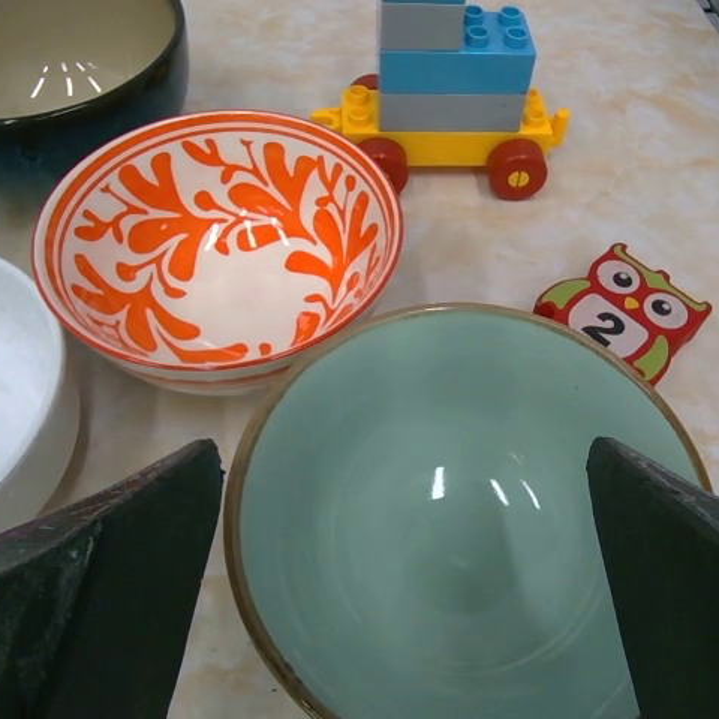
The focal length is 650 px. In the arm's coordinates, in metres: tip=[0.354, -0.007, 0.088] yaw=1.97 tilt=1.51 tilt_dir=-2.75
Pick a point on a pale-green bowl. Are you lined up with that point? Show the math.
Pale-green bowl: at (462, 510)
Where the gripper would land, going straight down: (398, 543)
Error right in the picture: about 0.020 m
Error up in the picture: about 0.011 m
Picture right, in the arm's axes = (cos(yaw), sin(yaw)) = (cos(1.97), sin(1.97)) = (-0.389, 0.921)
Picture up, in the arm's axes = (-sin(yaw), cos(yaw)) = (-0.921, -0.389)
Move = error right * picture right + error up * picture up = 0.020 * (-0.389, 0.921) + 0.011 * (-0.921, -0.389) = (-0.018, 0.014) m
New position = tip + move = (0.354, -0.007) + (-0.018, 0.014) = (0.336, 0.007) m
Length of the move = sqrt((-0.018)^2 + 0.014^2) = 0.023 m
Lined up (within 0.02 m)? 0.023 >= 0.02, so no
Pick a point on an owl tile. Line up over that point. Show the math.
Owl tile: at (622, 312)
Where the gripper would land, going straight down: (398, 543)
Error right in the picture: about 0.086 m
Error up in the picture: about 0.093 m
Picture right, in the arm's axes = (cos(yaw), sin(yaw)) = (cos(1.97), sin(1.97)) = (-0.389, 0.921)
Picture up, in the arm's axes = (-sin(yaw), cos(yaw)) = (-0.921, -0.389)
Move = error right * picture right + error up * picture up = 0.086 * (-0.389, 0.921) + 0.093 * (-0.921, -0.389) = (-0.119, 0.043) m
New position = tip + move = (0.354, -0.007) + (-0.119, 0.043) = (0.235, 0.036) m
Length of the move = sqrt((-0.119)^2 + 0.043^2) = 0.127 m
Lined up before the move (within 0.02 m)? 0.127 >= 0.02, so no
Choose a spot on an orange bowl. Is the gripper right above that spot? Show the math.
Orange bowl: at (219, 247)
Where the gripper would land, going straight down: (398, 543)
Error right in the picture: about -0.072 m
Error up in the picture: about 0.115 m
Picture right, in the arm's axes = (cos(yaw), sin(yaw)) = (cos(1.97), sin(1.97)) = (-0.389, 0.921)
Picture up, in the arm's axes = (-sin(yaw), cos(yaw)) = (-0.921, -0.389)
Move = error right * picture right + error up * picture up = -0.072 * (-0.389, 0.921) + 0.115 * (-0.921, -0.389) = (-0.078, -0.111) m
New position = tip + move = (0.354, -0.007) + (-0.078, -0.111) = (0.276, -0.118) m
Length of the move = sqrt((-0.078)^2 + (-0.111)^2) = 0.136 m
Lined up (within 0.02 m)? 0.136 >= 0.02, so no
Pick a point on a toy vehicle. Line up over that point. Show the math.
Toy vehicle: at (447, 83)
Where the gripper would land, going straight down: (398, 543)
Error right in the picture: about 0.016 m
Error up in the picture: about 0.183 m
Picture right, in the arm's axes = (cos(yaw), sin(yaw)) = (cos(1.97), sin(1.97)) = (-0.389, 0.921)
Picture up, in the arm's axes = (-sin(yaw), cos(yaw)) = (-0.921, -0.389)
Move = error right * picture right + error up * picture up = 0.016 * (-0.389, 0.921) + 0.183 * (-0.921, -0.389) = (-0.175, -0.056) m
New position = tip + move = (0.354, -0.007) + (-0.175, -0.056) = (0.179, -0.063) m
Length of the move = sqrt((-0.175)^2 + (-0.056)^2) = 0.184 m
Lined up before the move (within 0.02 m)? 0.184 >= 0.02, so no
